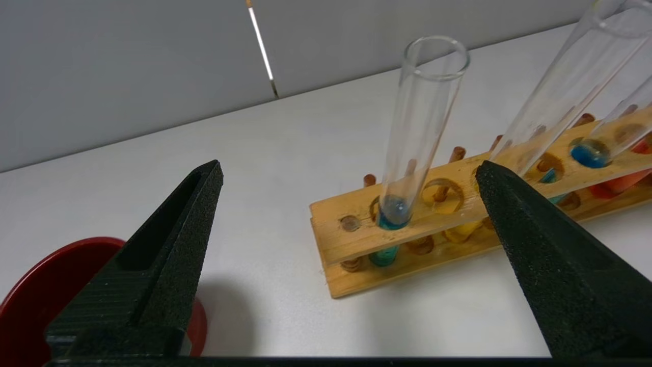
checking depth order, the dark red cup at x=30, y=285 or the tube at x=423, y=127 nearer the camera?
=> the tube
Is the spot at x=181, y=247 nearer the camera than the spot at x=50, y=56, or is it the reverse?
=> the spot at x=181, y=247
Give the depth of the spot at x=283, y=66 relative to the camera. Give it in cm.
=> 33.8 cm
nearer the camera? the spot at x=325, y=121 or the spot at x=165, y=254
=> the spot at x=165, y=254
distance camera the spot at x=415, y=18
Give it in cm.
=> 33.2 cm
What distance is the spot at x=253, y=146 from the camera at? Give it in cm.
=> 33.6 cm
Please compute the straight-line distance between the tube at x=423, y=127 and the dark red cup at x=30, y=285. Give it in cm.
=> 21.9 cm
